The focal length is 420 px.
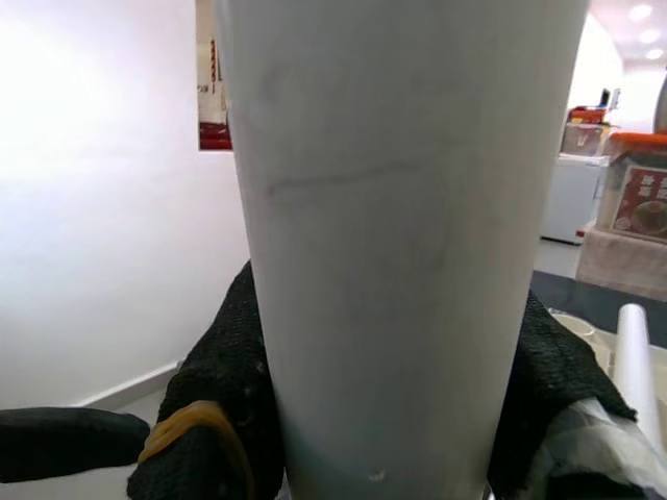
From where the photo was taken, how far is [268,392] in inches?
2.40

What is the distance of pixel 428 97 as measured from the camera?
0.166ft

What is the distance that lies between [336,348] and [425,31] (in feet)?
0.134

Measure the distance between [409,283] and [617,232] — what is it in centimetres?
132.3

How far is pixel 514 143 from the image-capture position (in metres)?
0.055

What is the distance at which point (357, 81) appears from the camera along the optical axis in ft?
0.165

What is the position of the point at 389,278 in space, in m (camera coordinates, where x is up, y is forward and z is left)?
(-0.005, 0.058, -0.007)

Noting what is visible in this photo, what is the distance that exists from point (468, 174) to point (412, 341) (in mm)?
24

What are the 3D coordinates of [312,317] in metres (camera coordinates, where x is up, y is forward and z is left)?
(-0.010, 0.059, 0.003)

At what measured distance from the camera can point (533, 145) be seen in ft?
0.186

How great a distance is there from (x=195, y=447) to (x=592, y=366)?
5.9 cm

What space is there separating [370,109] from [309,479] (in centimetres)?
5.3

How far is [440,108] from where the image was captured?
5.1cm

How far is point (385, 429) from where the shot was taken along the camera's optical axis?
55 mm

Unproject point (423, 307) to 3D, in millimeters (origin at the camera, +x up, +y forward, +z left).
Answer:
(-9, 59, -12)

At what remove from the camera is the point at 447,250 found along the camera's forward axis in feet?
0.189

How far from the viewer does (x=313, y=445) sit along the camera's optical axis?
0.192 ft

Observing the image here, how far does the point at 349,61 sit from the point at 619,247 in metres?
1.301
